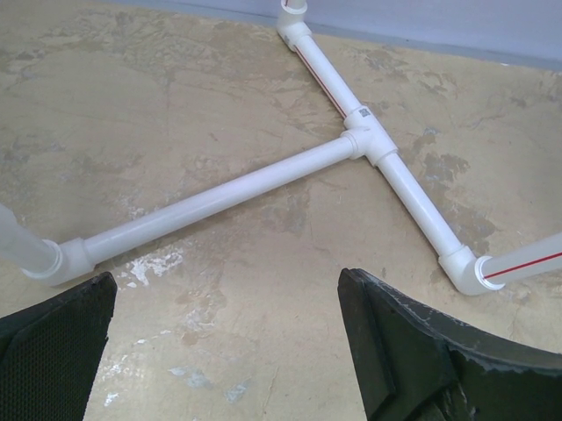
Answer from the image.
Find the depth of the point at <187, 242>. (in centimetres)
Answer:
38
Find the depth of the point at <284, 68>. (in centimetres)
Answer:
49
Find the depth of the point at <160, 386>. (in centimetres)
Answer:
32
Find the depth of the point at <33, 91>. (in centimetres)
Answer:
41
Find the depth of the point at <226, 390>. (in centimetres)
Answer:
33
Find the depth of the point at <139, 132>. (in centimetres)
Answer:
41
